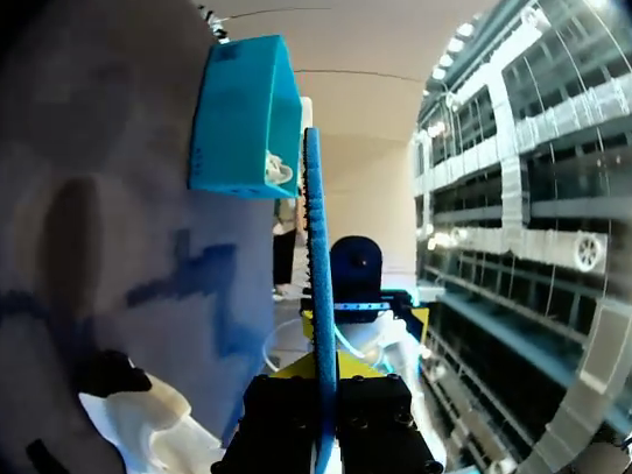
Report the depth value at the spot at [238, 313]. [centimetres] around 63.6 centimetres
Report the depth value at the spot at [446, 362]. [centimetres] around 571.9 centimetres
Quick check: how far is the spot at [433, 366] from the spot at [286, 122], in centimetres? around 781.8 centimetres
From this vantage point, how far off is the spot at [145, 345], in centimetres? around 25.1 centimetres
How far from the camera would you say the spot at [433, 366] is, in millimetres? around 6145 millimetres
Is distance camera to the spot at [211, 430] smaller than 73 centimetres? yes
